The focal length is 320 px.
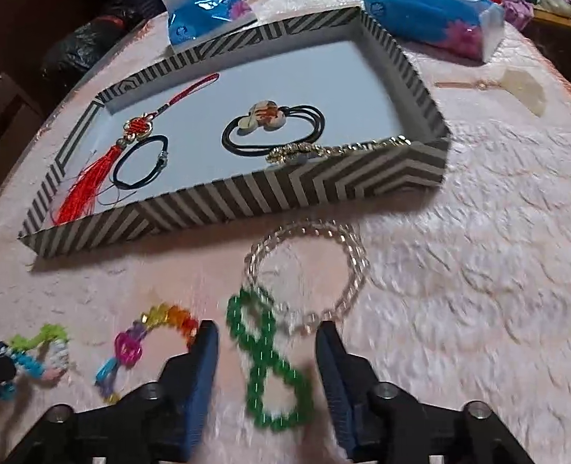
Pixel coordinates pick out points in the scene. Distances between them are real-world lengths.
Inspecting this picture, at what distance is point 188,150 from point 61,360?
0.631 feet

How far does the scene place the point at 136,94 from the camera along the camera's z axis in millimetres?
338

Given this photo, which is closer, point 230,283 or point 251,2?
point 230,283

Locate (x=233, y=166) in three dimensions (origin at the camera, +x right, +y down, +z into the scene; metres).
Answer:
(-0.036, -0.047, 0.222)

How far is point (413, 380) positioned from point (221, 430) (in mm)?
91

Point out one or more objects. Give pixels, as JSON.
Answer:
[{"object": "green bracelet", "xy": [277, 378]}]

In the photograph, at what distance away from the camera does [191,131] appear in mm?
266

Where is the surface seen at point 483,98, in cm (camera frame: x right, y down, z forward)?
(15.9, -10.8, 20.2)

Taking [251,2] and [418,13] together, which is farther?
[251,2]

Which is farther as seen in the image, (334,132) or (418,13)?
(418,13)

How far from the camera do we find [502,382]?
106mm

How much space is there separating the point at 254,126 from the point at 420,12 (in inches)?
7.98

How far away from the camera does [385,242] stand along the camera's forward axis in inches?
6.31

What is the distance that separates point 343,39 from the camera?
0.29 metres

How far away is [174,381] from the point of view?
8.3cm

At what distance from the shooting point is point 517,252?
13.5 centimetres

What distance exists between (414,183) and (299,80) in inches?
6.15

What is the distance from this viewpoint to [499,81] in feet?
0.68
